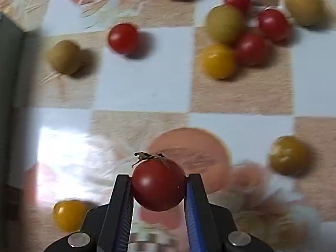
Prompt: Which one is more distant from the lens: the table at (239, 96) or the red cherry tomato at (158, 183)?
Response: The table is further away.

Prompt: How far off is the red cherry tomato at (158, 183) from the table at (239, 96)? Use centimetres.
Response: Somewhere around 9.0 cm.

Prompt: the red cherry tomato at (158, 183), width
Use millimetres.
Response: Close to 22 mm.

